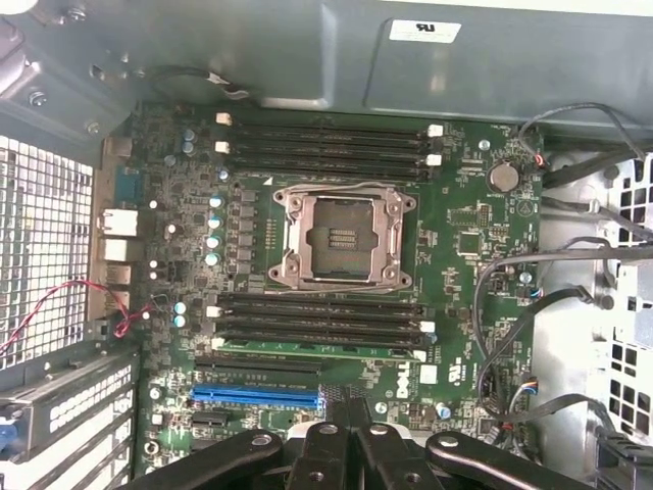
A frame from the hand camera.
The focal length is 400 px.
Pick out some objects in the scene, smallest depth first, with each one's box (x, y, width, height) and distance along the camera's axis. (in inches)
1. black cable: [471, 246, 182, 177]; 8.7 in
2. black cable: [146, 65, 104, 35]; 9.6 in
3. black cable: [542, 196, 111, 45]; 10.8 in
4. blue expansion slot: [191, 384, 128, 25]; 11.3 in
5. black cable: [517, 102, 129, 58]; 11.3 in
6. black RAM slot: [192, 410, 37, 18]; 11.3 in
7. black cable: [476, 286, 116, 114]; 11.3 in
8. black RAM slot: [195, 356, 126, 21]; 11.4 in
9. black RAM slot: [215, 292, 210, 28]; 11.4 in
10. green motherboard: [115, 105, 426, 371]; 11.5 in
11. black RAM slot: [231, 122, 197, 18]; 11.6 in
12. black RAM slot: [229, 155, 205, 27]; 11.6 in
13. black cable: [543, 141, 110, 48]; 12.1 in

